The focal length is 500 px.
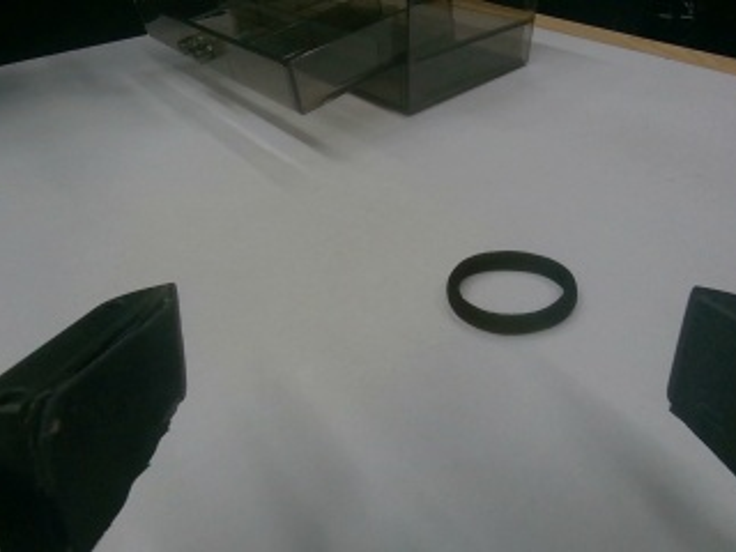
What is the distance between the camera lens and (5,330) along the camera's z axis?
21.1 cm

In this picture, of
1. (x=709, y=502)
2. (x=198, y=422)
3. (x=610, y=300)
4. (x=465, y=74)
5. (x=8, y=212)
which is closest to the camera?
(x=709, y=502)

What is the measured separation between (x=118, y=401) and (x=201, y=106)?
1.128ft

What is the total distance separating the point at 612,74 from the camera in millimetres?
368

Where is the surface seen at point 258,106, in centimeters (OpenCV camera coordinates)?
(-7.9, -12.2, 36.1)

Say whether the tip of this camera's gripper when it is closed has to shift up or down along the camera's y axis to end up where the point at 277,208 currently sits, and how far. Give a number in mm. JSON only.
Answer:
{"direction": "up", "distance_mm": 42}

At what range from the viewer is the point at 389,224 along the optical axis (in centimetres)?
24.7

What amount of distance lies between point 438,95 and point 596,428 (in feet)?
0.83

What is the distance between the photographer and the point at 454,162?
28.7 centimetres

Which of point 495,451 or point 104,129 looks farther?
point 104,129

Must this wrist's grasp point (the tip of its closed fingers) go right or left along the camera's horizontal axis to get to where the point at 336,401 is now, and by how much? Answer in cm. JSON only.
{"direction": "left", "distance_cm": 2.1}

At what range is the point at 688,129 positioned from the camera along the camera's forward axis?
0.980ft

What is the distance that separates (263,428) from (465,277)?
0.339 feet

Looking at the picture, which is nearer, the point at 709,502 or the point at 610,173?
the point at 709,502

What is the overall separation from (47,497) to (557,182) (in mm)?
261

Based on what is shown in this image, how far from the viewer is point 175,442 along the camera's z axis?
16.5 centimetres

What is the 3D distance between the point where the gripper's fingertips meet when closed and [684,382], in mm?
54

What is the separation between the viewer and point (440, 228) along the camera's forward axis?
24.1cm

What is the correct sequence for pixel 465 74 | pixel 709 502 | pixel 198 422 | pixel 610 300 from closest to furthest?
1. pixel 709 502
2. pixel 198 422
3. pixel 610 300
4. pixel 465 74

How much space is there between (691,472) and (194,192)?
0.845 ft

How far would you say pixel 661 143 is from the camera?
28.9 centimetres

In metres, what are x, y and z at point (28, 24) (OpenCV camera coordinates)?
(-0.337, -0.251, 0.498)

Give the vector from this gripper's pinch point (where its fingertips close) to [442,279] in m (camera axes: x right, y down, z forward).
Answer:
(0.022, -0.005, 0.102)

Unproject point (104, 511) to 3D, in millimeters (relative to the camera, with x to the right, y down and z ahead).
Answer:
(-34, 31, 65)

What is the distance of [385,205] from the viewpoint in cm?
25.8

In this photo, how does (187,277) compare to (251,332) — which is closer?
(251,332)
